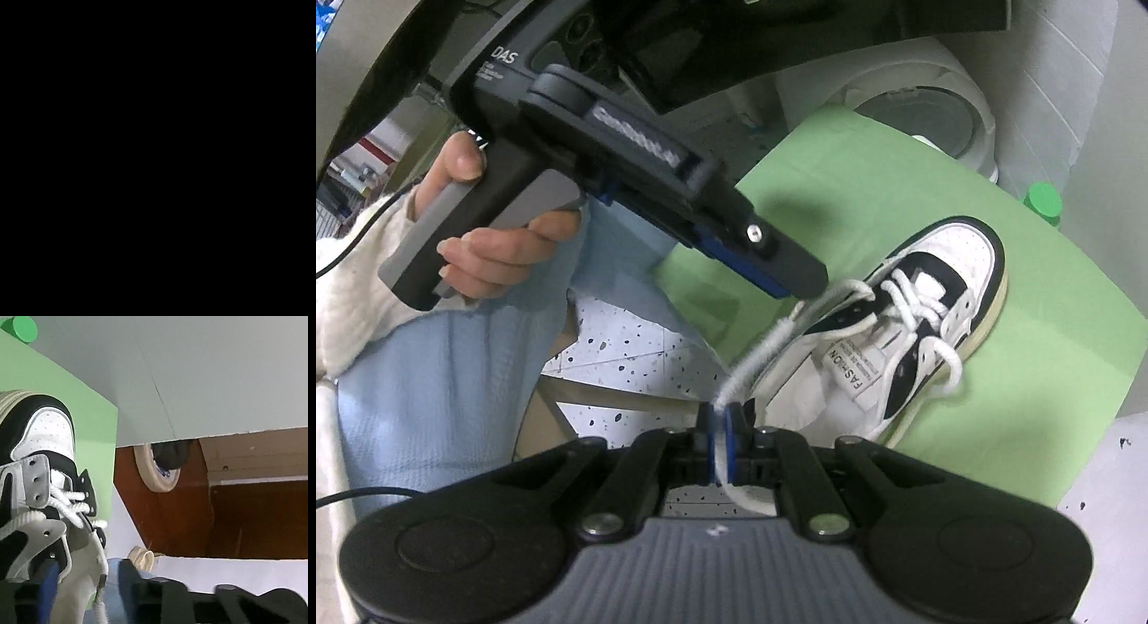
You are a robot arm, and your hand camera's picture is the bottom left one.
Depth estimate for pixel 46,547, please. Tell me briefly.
The range from the camera to pixel 46,547 is 0.190 m.
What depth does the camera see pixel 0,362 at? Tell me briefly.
The distance from the camera to pixel 0,362 is 0.280 m.
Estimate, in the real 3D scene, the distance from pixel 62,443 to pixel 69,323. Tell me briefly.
The actual distance between pixel 62,443 and pixel 69,323 is close to 0.255 m.
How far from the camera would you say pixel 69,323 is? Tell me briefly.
Pixel 69,323 sits 0.407 m from the camera.
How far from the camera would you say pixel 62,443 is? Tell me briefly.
The distance between the lens and pixel 62,443 is 0.251 m.
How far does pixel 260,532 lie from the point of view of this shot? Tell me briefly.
In this image, the depth of pixel 260,532 is roughly 2.107 m.
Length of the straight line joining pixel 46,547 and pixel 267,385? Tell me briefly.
The real-world distance between pixel 46,547 and pixel 267,385 is approximately 0.349 m.
